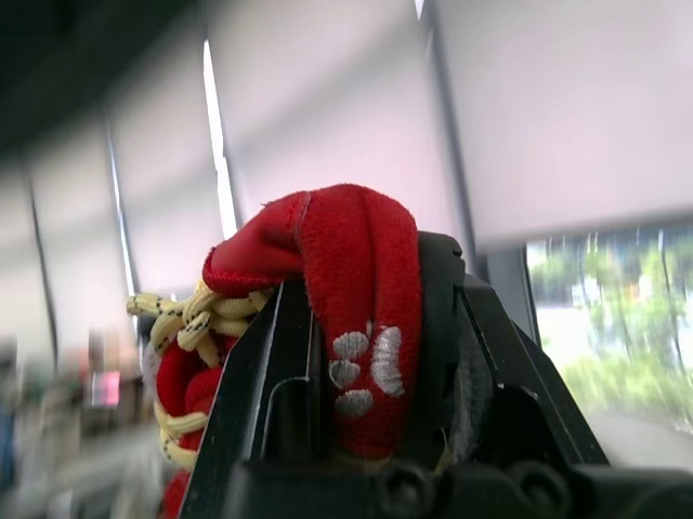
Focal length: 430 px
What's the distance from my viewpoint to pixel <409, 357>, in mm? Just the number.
70
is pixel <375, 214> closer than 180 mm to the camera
yes
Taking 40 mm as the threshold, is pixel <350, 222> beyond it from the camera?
yes
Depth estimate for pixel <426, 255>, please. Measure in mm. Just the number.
78
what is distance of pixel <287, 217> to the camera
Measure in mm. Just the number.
78
